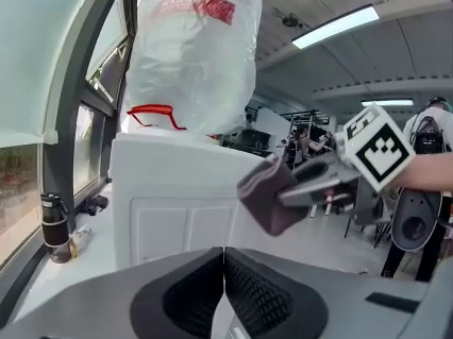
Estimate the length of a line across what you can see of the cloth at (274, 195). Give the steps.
Actual span ≈ 8.0 cm
Edges: (250, 214), (296, 180)
Apparent span = √((296 - 250)² + (214 - 180)²) = 57 px
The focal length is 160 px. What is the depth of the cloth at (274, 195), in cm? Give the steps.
Depth = focal length · actual span / apparent span = 160 · 8.0 / 57 = 22.5 cm
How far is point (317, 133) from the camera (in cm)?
348.0
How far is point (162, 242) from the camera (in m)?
0.226
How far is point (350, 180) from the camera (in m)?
0.154
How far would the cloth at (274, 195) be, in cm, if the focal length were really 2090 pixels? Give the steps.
Depth = focal length · actual span / apparent span = 2090 · 8.0 / 57 = 293.3 cm
